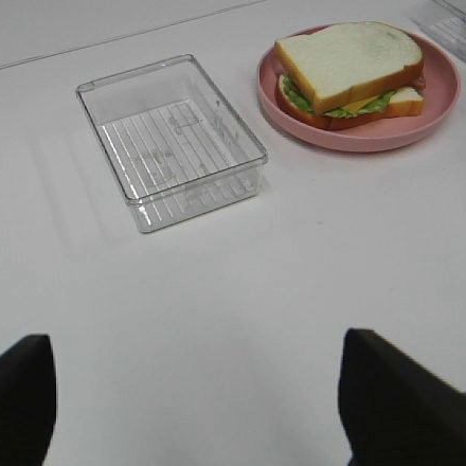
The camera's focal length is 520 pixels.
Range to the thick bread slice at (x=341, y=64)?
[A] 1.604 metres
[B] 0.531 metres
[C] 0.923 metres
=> [B]
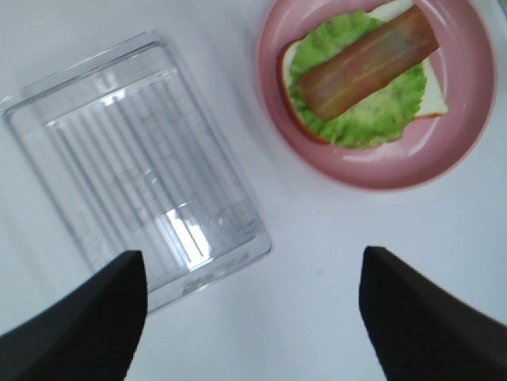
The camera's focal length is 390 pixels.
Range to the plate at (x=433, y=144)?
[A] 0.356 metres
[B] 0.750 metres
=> [A]
